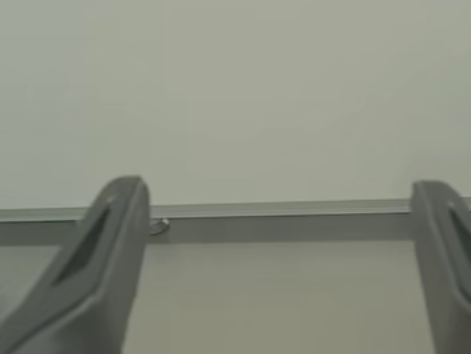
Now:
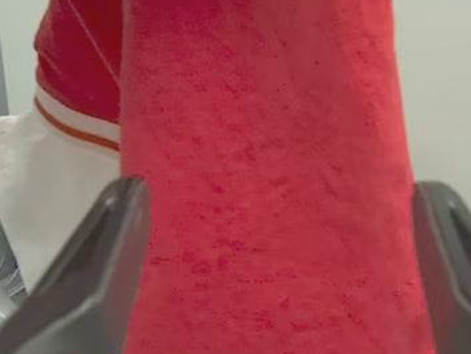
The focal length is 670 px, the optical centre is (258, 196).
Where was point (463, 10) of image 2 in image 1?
out of view
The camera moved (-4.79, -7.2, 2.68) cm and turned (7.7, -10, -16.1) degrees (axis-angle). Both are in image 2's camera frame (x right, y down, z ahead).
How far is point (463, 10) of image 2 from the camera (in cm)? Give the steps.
Match in image 1: out of view, so can't triangulate
Depth ≈ 61.1 cm
